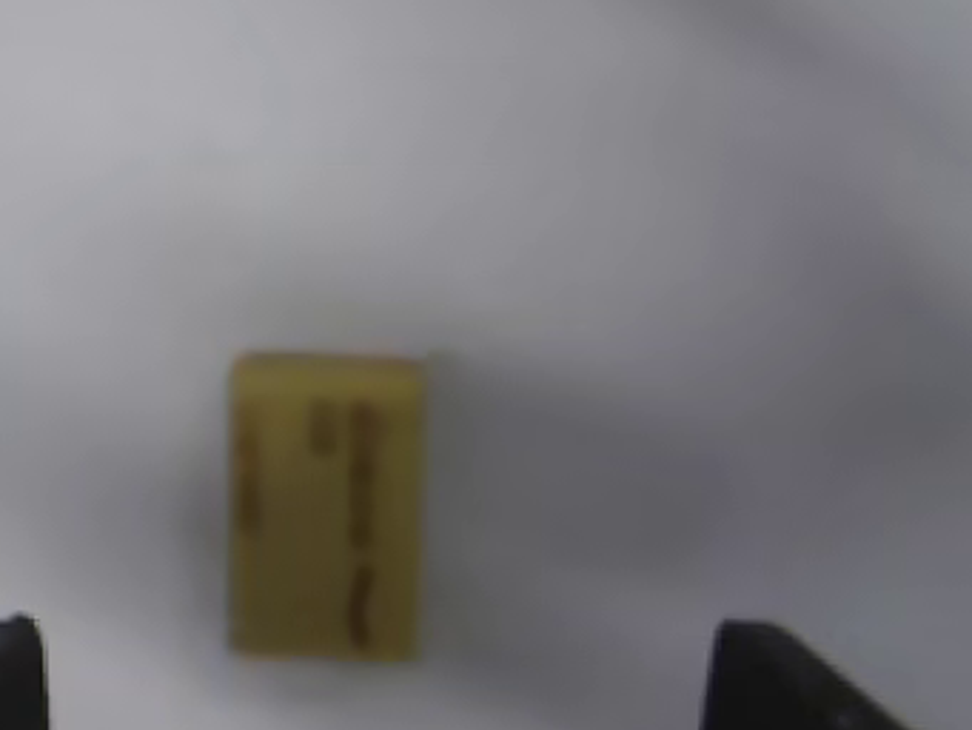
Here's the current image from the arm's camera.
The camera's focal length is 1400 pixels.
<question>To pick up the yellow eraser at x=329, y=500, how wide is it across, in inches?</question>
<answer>0.8 in</answer>
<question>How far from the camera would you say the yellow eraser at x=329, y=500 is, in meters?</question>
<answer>0.149 m</answer>
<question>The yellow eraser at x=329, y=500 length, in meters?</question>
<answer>0.033 m</answer>
